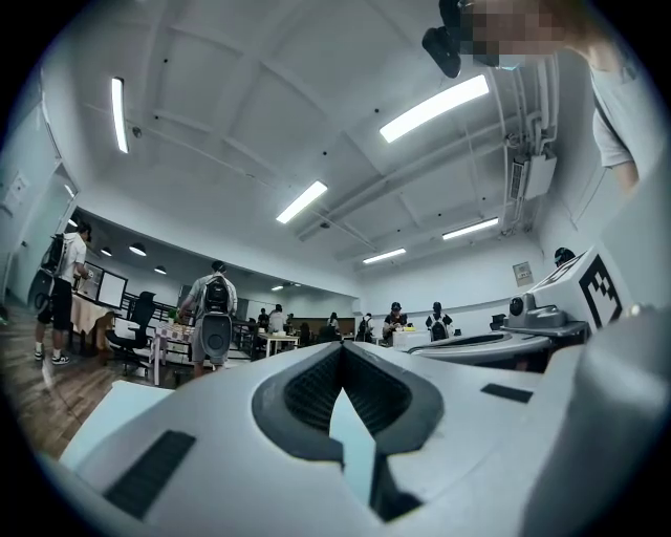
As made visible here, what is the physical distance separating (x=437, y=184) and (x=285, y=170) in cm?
288.9

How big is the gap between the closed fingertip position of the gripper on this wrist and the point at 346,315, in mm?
5906

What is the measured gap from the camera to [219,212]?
2.95 meters

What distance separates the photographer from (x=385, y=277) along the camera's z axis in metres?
5.26

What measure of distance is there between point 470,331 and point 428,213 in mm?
3202

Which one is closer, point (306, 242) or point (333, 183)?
point (333, 183)

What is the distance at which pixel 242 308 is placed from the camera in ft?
18.40

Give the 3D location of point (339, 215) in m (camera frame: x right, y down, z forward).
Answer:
(0.003, -1.135, 3.476)

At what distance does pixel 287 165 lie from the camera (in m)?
2.54

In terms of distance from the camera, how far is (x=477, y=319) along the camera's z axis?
317.2 cm

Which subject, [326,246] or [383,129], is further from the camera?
[326,246]

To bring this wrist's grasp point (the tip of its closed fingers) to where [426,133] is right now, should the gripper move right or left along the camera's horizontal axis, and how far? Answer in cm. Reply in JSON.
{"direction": "right", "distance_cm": 129.9}

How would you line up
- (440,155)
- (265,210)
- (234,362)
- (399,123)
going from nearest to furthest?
(399,123)
(440,155)
(234,362)
(265,210)

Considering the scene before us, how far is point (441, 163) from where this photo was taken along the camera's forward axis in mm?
2014

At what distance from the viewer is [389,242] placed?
13.799 feet

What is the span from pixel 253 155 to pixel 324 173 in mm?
1340

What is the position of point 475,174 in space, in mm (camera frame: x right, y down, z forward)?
(2461, -1646, 2083)

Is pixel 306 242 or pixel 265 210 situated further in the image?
pixel 306 242

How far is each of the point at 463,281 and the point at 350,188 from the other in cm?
375.7

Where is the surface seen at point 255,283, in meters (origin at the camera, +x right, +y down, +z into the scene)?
(-3.470, 0.751, 6.080)

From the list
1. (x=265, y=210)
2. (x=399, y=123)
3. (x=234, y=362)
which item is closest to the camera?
(x=399, y=123)

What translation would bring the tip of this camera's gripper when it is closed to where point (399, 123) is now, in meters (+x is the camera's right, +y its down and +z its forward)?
(0.588, -1.451, 1.068)

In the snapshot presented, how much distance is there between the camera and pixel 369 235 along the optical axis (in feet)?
14.05

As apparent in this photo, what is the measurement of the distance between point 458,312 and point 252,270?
5288 mm

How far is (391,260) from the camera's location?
15.948 ft

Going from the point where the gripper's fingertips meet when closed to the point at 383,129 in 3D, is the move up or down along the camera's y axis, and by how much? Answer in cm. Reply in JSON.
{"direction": "up", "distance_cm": 142.0}

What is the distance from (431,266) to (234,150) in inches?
217.33
